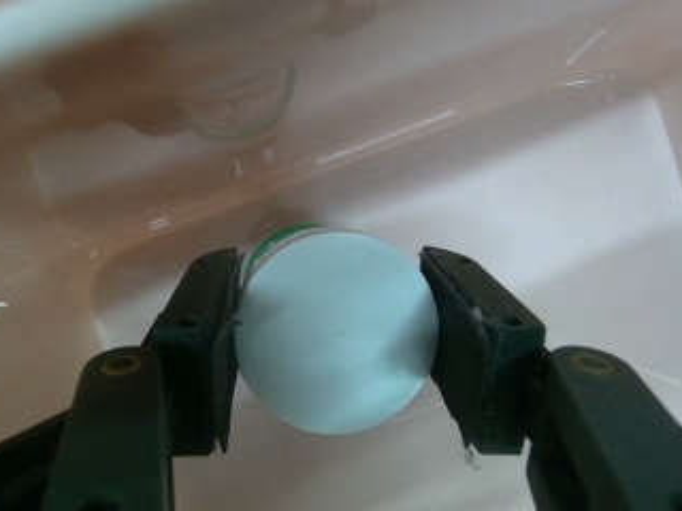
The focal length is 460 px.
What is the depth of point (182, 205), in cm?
14.8
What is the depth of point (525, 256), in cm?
15.8
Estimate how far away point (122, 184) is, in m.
0.146
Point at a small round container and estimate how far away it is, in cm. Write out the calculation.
Location: (337, 333)
Opposite edges: (316, 430), (356, 234)
Span in pixels = sqrt((356 - 316)**2 + (430 - 234)**2) = 200 px
Real span ~ 3.9 cm
Distance from the camera = focal length * real span / span in pixels = 460 * 3.9 / 200 = 9.0 cm
